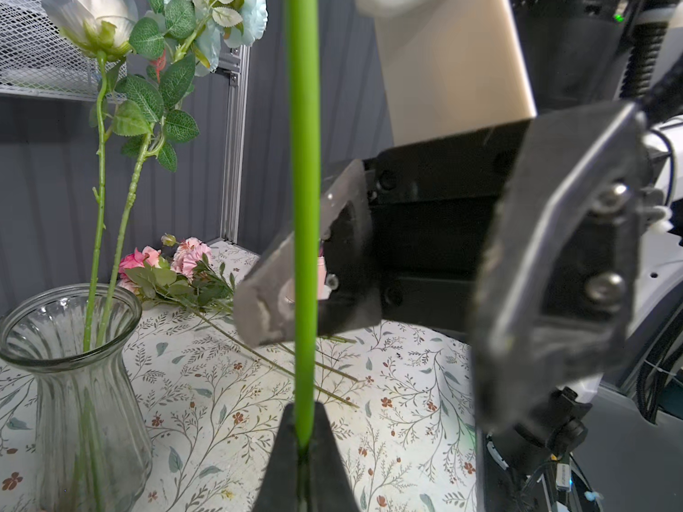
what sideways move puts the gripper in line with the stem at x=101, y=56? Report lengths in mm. 196 mm to the left
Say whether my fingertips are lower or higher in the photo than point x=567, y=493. Higher
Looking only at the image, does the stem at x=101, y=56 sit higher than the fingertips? Yes
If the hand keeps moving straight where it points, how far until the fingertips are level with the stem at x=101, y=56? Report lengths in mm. 281 mm
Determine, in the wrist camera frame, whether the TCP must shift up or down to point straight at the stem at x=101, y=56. Up
